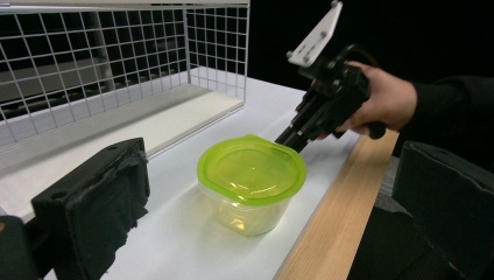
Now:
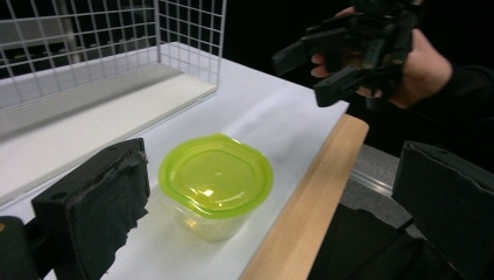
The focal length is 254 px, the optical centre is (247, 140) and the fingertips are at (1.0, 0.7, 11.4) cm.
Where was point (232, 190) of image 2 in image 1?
[267, 182]
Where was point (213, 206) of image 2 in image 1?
[251, 196]
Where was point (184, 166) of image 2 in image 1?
[220, 163]
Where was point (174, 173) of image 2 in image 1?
[211, 169]
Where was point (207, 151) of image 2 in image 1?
[241, 150]
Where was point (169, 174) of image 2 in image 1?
[207, 170]
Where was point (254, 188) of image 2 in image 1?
[288, 179]
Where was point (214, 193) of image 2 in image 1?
[251, 184]
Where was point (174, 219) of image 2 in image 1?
[213, 216]
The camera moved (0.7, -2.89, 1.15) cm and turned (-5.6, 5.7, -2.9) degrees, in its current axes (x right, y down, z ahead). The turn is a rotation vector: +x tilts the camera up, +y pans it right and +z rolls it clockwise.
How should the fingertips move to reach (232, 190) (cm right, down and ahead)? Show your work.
Same point in image 1: (267, 182)
Lens distortion: small
Without the rotation = (267, 182) rotated by (5.6, -5.7, 2.9) degrees = (240, 157)
Disparity in y = 157 − 190 = -33 px
Pixels from centre = 157 − 140 = 17 px
Depth = (focal length × move down − pixels from centre × move ahead) / disparity = (254 × (-2.89) − 17 × 1.15) / (-33) = (-734.06 − 19.55) / (-33) = -753.61 / (-33) = 22.8 cm
Right of the camera = (x − centre x) × depth / focal length = (232 − 247) × 22.8 / 254 = -1.3 cm
Down from the camera = (y − centre y) × depth / focal length = (190 − 140) × 22.8 / 254 = 4.5 cm
From the fingertips = (right, down, depth) − fingertips = (-1.3, 4.5, 22.8) − (1.0, 0.7, 11.4) = (-2.3, 3.8, 11.4) cm
If I closed now, would that point be between the fingertips? no
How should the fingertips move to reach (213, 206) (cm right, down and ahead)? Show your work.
Same point in image 1: (251, 196)
Lens distortion: small
Without the rotation = (251, 196) rotated by (5.6, -5.7, 2.9) degrees = (224, 170)
Disparity in y = 170 − 206 = -36 px
Pixels from centre = 170 − 140 = 30 px
Depth = (focal length × move down − pixels from centre × move ahead) / disparity = (254 × (-2.89) − 30 × 1.15) / (-36) = (-734.06 − 34.5) / (-36) = -768.56 / (-36) = 21.3 cm
Right of the camera = (x − centre x) × depth / focal length = (213 − 247) × 21.3 / 254 = -2.9 cm
Down from the camera = (y − centre y) × depth / focal length = (206 − 140) × 21.3 / 254 = 5.5 cm
From the fingertips = (right, down, depth) − fingertips = (-2.9, 5.5, 21.3) − (1.0, 0.7, 11.4) = (-3.9, 4.8, 9.9) cm
If I closed now, would that point be between the fingertips? no
